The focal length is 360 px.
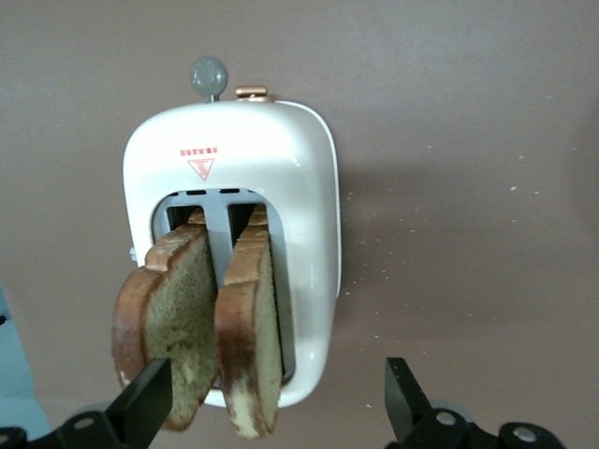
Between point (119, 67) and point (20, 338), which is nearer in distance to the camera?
point (119, 67)

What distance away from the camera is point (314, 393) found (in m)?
0.456

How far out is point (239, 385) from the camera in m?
0.171

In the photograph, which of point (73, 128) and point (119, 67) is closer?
point (119, 67)

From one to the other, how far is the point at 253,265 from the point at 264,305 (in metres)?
0.024

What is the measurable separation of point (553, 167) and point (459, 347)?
213 millimetres

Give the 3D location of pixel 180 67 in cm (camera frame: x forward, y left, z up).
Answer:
(36.0, 12.2, 16.1)

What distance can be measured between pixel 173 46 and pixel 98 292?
12.15 inches

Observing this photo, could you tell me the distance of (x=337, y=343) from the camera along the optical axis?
0.430m

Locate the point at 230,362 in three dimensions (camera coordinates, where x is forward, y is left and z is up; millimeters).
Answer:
(169, 34, -63)

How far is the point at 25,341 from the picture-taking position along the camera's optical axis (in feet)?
1.637

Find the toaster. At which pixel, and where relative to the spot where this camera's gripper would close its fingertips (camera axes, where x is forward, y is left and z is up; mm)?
(309,186), offset (54, -14, 87)

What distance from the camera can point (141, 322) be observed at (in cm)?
17.7

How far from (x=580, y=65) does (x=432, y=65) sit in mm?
124

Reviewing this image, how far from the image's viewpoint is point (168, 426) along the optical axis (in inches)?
7.83

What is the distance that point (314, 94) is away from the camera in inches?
13.83

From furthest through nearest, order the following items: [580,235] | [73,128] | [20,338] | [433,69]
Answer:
[20,338], [73,128], [580,235], [433,69]

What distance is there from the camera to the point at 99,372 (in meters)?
0.497
